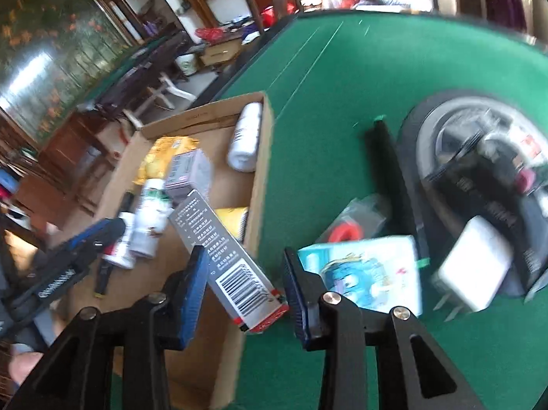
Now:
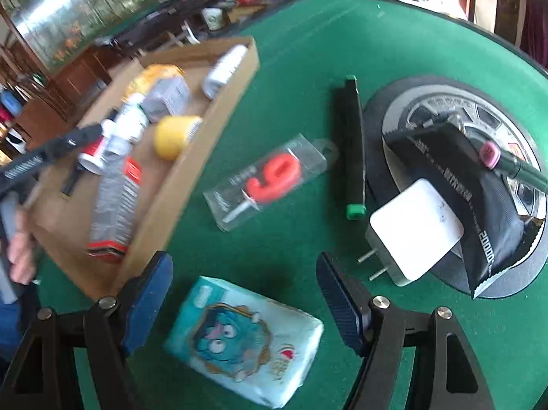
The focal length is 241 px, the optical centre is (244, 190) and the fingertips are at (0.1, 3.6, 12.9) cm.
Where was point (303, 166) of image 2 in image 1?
[365, 233]
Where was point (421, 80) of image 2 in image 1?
[436, 100]
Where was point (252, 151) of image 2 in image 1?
[301, 224]
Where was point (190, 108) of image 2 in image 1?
[217, 184]
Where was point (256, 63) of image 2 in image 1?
[271, 119]
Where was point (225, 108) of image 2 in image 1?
[261, 181]
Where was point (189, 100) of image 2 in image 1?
[213, 174]
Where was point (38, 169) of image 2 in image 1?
[71, 282]
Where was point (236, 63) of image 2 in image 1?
[256, 125]
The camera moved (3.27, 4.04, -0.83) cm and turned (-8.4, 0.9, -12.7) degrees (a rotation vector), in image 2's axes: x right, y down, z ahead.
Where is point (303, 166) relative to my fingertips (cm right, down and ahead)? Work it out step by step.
Match in image 1: (365, 233)
Lens distortion: too large to triangulate
Depth by eye: about 15.8 cm
Right of the camera = (x - centre x) * depth / focal length = (303 - 244) * 15.8 / 241 = 3.9 cm
Down from the camera = (y - centre y) * depth / focal length = (166 - 190) * 15.8 / 241 = -1.6 cm
From the fingertips = (right, down, depth) - fingertips = (3.9, -1.6, 15.8) - (0.1, 3.6, 12.9) = (3.8, -5.2, 2.9) cm
Is that point where the fingertips would close? no
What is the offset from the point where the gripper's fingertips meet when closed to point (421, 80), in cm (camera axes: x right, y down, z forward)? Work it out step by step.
Match in image 1: (436, 100)
Lens distortion: too large to triangulate
Depth by eye: about 18.4 cm
Right of the camera: about 18.9 cm
Down from the camera: about -11.8 cm
From the fingertips = (right, down, depth) - fingertips = (18.9, -11.8, 18.4) - (0.1, 3.6, 12.9) = (18.8, -15.4, 5.5) cm
Is that point where the fingertips would close? no
